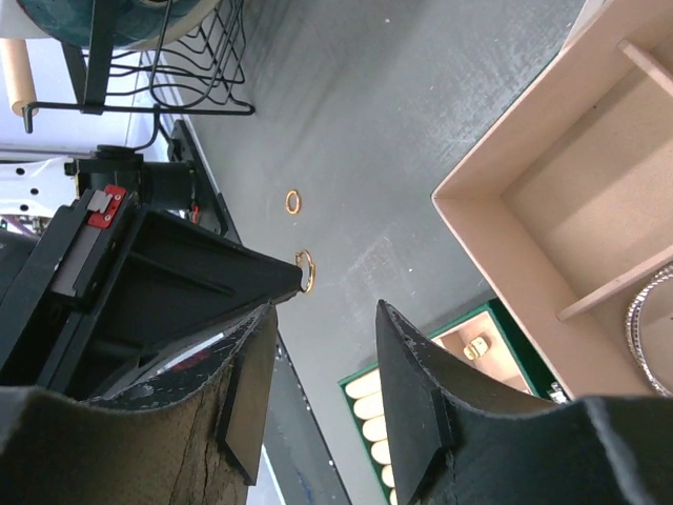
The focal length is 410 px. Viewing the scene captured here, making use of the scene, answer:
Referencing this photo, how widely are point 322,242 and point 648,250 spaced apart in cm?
23.6

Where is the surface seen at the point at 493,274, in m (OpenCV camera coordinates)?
(0.065, 0.008, 0.171)

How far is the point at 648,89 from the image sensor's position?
0.544 ft

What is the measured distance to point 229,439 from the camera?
0.076m

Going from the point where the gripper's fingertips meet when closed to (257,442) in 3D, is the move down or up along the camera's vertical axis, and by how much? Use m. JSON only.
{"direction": "down", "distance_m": 0.028}

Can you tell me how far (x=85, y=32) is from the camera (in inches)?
11.41

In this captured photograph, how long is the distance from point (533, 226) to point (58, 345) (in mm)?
215

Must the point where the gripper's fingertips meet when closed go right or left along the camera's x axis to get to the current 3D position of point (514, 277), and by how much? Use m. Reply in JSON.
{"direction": "right", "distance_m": 0.081}

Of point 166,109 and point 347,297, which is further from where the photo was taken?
point 166,109

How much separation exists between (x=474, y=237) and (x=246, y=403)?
0.128 meters

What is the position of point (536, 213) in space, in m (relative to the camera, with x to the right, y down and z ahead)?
(0.101, -0.022, 0.206)

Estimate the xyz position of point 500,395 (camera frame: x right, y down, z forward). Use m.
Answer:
(0.028, 0.024, 0.071)

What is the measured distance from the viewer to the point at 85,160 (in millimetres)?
429

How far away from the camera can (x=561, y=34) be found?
0.637ft

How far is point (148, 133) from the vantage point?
703mm

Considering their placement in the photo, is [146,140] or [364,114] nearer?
[364,114]

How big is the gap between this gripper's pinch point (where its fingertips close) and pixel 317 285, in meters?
0.223

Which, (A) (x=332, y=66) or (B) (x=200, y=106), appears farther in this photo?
(B) (x=200, y=106)

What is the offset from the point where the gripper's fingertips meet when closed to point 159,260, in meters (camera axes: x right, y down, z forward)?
(-0.075, -0.018, 0.033)

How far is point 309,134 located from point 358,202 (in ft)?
0.275

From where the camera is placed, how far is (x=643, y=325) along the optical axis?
6.88 inches

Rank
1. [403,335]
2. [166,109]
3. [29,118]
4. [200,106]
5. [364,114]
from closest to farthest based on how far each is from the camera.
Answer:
[403,335], [364,114], [29,118], [166,109], [200,106]

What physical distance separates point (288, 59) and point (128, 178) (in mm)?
232

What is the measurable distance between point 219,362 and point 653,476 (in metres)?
0.078

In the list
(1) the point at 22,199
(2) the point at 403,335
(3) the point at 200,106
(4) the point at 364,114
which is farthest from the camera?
(3) the point at 200,106

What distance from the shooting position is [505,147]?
6.85 inches

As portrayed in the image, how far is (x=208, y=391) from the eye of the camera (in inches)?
2.85
